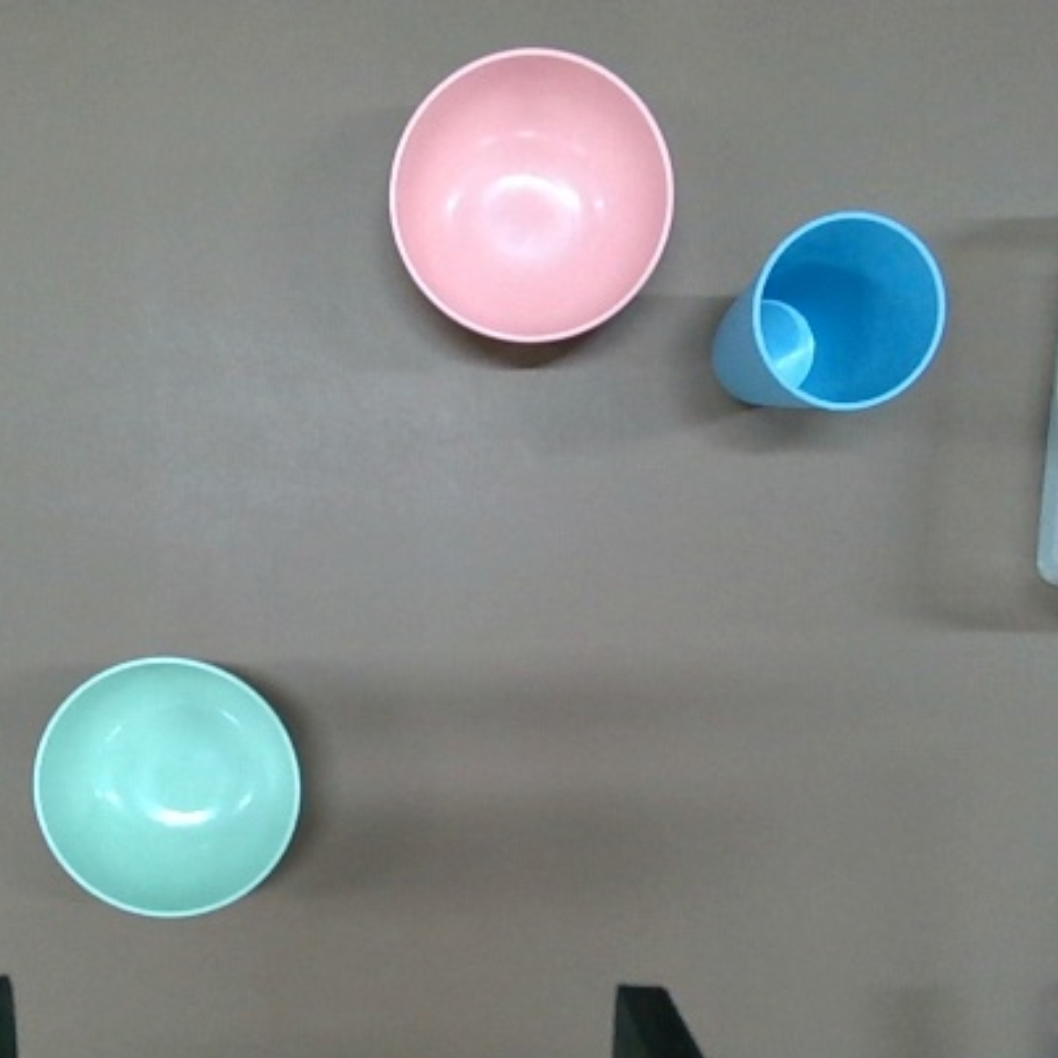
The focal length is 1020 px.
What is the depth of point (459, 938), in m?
0.58
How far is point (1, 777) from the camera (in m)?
0.57
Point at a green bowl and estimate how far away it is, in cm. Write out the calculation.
Pixel: (164, 764)
Endpoints: (35, 788), (298, 788)
Size in pixels = 298 - 35 = 263 px
True size ≈ 13.6 cm
Distance from the camera = focal length × true size / size in pixels = 1020 × 13.6 / 263 = 52.7 cm
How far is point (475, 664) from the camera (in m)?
0.56
